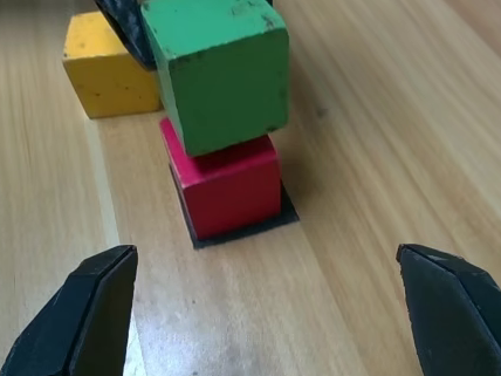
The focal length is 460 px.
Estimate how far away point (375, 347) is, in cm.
17.3
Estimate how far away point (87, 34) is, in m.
0.235
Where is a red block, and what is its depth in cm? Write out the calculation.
Location: (224, 178)
Endpoints: (175, 181), (278, 155)
Size in pixels = sqrt((278 - 175)^2 + (181 - 155)^2) = 106 px
Physical size ≈ 4.1 cm
Depth = focal length * physical size / size in pixels = 460 * 4.1 / 106 = 17.8 cm
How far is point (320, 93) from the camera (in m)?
0.249
